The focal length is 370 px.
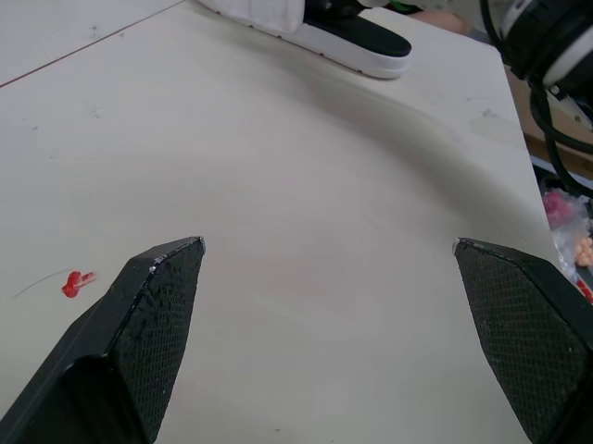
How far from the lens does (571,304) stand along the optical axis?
6.2cm

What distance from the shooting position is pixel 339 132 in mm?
295

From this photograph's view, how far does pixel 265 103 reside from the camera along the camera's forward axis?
0.981 ft

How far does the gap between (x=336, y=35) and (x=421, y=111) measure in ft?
0.373

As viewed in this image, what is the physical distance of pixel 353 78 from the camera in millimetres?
370

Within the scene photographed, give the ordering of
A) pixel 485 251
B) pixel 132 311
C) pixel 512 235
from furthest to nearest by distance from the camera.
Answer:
1. pixel 512 235
2. pixel 485 251
3. pixel 132 311

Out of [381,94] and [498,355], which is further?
[381,94]

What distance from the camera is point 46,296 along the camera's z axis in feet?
0.505

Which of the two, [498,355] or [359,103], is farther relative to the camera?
[359,103]

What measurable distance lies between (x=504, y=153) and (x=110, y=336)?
1.218 feet

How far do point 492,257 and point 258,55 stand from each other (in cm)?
33.1

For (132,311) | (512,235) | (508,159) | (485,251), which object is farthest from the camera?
(508,159)

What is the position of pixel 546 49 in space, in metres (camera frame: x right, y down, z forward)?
(0.161, -0.112, 0.236)

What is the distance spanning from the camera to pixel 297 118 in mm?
294

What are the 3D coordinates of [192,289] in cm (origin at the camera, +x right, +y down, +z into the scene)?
(-2.7, 1.7, 9.2)

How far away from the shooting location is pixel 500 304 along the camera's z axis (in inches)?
3.11

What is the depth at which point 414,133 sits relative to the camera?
1.069ft

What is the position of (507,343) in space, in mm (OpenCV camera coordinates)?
(44, 26, 76)

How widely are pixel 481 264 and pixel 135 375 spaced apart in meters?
0.079

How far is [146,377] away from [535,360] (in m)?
0.071

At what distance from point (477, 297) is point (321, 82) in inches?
11.78

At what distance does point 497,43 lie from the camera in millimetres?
264

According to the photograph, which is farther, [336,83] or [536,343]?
[336,83]
